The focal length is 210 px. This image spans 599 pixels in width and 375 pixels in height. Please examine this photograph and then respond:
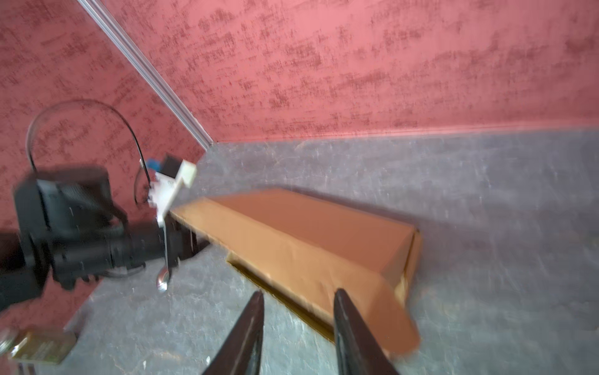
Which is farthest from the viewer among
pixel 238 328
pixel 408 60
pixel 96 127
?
pixel 96 127

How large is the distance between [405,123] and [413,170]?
12.9cm

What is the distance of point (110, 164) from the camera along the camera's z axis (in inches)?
24.82

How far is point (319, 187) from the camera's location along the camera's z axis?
1.549ft

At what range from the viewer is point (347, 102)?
19.33 inches

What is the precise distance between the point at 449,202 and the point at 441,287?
128 mm

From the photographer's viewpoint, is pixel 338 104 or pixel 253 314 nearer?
pixel 253 314

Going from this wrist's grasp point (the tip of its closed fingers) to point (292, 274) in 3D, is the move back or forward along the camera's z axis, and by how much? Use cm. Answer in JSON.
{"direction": "forward", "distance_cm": 8.1}

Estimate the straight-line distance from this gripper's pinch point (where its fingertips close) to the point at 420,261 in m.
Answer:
0.283

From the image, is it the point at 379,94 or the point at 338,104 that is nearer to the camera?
the point at 379,94

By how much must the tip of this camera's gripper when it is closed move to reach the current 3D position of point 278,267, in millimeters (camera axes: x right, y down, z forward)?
(-16, 18, 90)

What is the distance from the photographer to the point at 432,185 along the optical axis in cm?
36.7

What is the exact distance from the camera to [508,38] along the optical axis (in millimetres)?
307

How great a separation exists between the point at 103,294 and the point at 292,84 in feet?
2.297

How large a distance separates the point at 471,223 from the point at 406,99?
0.827 feet

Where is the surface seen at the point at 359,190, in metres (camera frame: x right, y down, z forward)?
(0.129, 0.013, 0.423)

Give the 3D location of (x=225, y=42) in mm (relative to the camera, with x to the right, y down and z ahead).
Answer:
(-168, -313, 502)

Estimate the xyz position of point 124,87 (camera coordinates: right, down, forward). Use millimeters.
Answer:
(-529, -275, 646)

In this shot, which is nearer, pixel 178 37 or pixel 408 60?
pixel 408 60

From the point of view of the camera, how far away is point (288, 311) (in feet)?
1.106

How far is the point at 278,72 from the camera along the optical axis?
50.5cm

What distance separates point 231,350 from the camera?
63 millimetres

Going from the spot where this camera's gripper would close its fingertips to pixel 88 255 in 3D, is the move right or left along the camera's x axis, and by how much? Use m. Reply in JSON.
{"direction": "left", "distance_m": 0.242}

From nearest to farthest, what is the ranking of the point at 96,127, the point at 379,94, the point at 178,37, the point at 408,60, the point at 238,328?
the point at 238,328 < the point at 408,60 < the point at 379,94 < the point at 178,37 < the point at 96,127

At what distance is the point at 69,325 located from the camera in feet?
1.718

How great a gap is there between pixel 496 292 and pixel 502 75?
315mm

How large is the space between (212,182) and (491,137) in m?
0.682
